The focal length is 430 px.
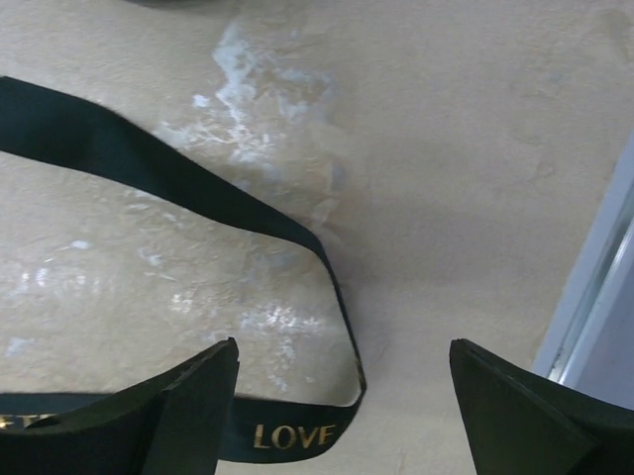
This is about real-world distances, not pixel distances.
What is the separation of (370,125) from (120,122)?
89mm

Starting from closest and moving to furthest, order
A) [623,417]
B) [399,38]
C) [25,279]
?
[623,417], [399,38], [25,279]

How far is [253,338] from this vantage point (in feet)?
0.601

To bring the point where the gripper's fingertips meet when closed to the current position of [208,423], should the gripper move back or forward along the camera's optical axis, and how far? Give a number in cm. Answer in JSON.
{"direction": "back", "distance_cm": 3.0}

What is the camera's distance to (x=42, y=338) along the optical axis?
180 mm

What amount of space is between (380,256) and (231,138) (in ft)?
0.243

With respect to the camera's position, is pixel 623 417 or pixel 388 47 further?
pixel 388 47

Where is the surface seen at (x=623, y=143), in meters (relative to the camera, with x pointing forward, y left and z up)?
(0.166, -0.126, 0.038)

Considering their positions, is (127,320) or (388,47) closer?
(388,47)

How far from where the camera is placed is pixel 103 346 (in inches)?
7.15

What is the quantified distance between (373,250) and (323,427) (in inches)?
3.27

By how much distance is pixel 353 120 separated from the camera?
16.0 centimetres

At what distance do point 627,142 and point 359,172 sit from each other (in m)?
0.112

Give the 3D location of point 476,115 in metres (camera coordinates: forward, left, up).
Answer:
(0.161, -0.061, 0.047)

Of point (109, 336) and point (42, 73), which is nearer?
point (42, 73)

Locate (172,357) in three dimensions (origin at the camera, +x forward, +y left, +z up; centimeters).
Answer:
(18.4, 6.0, -5.1)

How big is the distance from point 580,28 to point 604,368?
0.162m

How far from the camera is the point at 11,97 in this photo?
15.4 centimetres

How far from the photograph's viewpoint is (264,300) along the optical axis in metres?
0.178

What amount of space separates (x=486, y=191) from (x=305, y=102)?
0.261ft

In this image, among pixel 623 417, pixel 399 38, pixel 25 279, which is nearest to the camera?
pixel 623 417

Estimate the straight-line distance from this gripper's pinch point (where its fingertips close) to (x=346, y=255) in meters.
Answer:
0.042

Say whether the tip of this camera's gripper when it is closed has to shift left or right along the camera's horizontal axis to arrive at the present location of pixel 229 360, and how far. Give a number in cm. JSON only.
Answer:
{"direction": "left", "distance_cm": 3.6}

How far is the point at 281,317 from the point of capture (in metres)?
0.181

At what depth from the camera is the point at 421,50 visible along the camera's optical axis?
0.504 ft

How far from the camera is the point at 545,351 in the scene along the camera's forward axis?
0.638 ft

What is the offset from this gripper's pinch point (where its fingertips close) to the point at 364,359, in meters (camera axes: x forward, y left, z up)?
(0.043, -0.012, -0.016)
